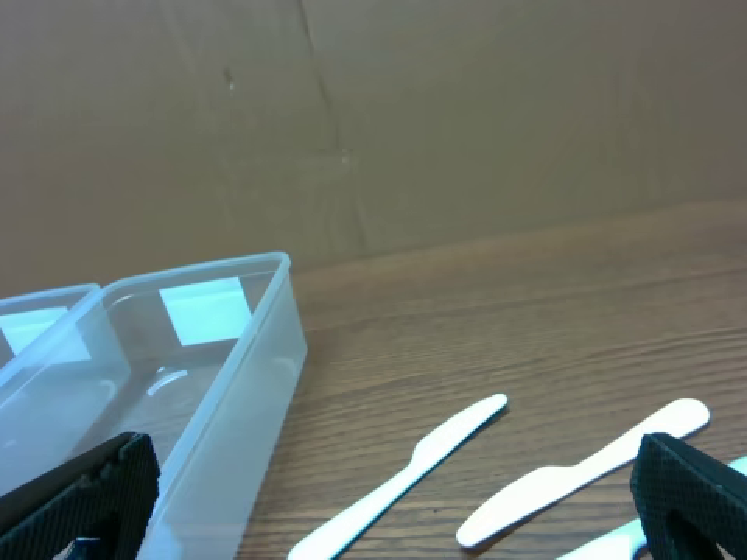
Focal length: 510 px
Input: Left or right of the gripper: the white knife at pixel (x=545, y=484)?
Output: Right.
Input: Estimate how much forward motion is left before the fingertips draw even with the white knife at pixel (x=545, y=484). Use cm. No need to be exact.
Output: ~15 centimeters.
